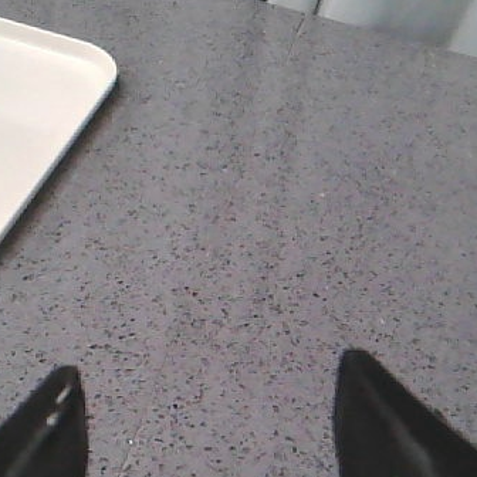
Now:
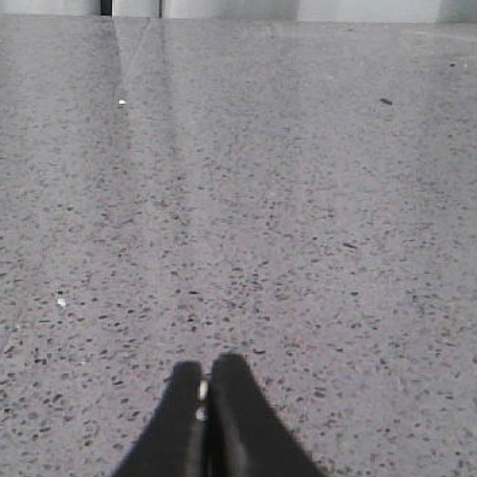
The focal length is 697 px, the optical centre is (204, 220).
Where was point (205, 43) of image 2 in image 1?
[353, 69]
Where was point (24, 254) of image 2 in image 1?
[150, 348]
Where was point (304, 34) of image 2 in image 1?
[457, 77]
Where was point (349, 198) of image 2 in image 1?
[453, 346]
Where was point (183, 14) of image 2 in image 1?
[340, 17]
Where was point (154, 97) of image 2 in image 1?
[291, 146]
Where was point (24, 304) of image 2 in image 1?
[144, 414]
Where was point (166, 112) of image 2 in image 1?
[300, 174]
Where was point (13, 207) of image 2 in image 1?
[146, 281]
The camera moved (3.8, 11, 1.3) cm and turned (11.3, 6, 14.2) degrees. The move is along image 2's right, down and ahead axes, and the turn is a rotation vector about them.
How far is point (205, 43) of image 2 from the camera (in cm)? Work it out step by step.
Same point in image 1: (353, 69)
Lens distortion: small
Corrected for the turn = (353, 69) rotated by (-11.3, -6, -14.2) degrees = (253, 187)
Parallax in y = 187 − 43 = 144 px
Pixels from centre = 187 − 220 = -33 px
Depth = (focal length × move down − pixels from centre × move ahead) / parallax = (697 × 11 − (-33) × 1.3) / 144 = (7667 − (-42.9)) / 144 = 7709.9 / 144 = 53.5 cm
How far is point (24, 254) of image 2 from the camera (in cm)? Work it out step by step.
Same point in image 1: (150, 348)
Lens distortion: small
Corrected for the turn = (150, 348) rotated by (-11.3, -6, -14.2) degrees = (124, 518)
Parallax in y = 518 − 254 = 264 px
Pixels from centre = 518 − 220 = 298 px
Depth = (focal length × move down − pixels from centre × move ahead) / parallax = (697 × 11 − 298 × 1.3) / 264 = (7667 − 387.4) / 264 = 7279.6 / 264 = 27.6 cm
